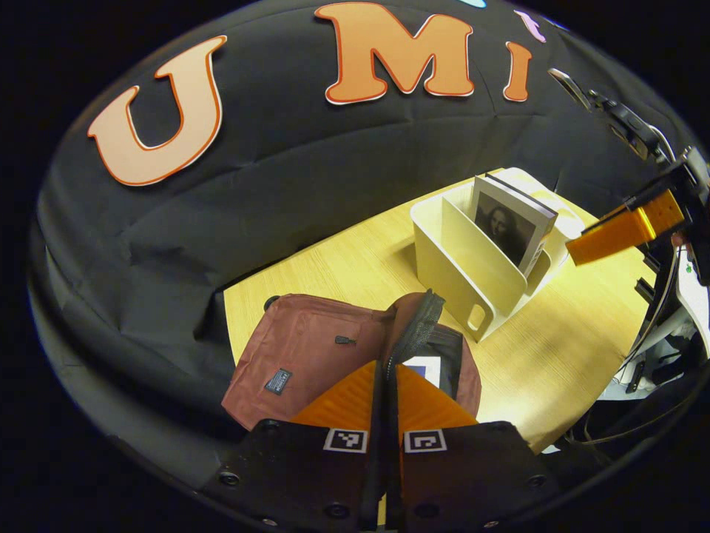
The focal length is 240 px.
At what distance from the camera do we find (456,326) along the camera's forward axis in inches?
16.72

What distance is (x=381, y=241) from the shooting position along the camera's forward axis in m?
0.62

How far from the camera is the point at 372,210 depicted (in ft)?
2.13

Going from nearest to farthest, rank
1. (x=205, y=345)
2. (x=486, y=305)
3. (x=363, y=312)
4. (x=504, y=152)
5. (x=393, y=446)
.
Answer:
(x=393, y=446) → (x=486, y=305) → (x=363, y=312) → (x=205, y=345) → (x=504, y=152)

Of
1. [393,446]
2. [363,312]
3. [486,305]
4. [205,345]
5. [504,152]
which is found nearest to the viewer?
[393,446]

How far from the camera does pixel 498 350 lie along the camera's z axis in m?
0.36

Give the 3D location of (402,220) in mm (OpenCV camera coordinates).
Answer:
(136, -153, 661)

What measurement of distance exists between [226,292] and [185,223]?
288 mm

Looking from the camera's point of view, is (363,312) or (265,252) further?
(265,252)

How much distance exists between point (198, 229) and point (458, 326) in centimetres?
59.3

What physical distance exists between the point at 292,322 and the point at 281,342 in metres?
0.04

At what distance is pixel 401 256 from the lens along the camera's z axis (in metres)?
0.58

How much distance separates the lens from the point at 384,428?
2.95 inches

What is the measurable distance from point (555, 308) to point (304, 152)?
646 millimetres

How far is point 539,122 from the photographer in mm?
563

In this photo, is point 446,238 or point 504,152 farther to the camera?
point 504,152

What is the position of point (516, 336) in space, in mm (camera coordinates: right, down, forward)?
(317, 158, 370)

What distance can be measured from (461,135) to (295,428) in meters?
0.73

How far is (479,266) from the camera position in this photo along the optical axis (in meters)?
0.42

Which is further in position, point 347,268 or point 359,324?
point 347,268

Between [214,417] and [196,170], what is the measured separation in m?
0.64

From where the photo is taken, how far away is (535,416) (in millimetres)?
251

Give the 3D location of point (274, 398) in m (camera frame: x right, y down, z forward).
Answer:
(-0.125, 0.219, 0.286)
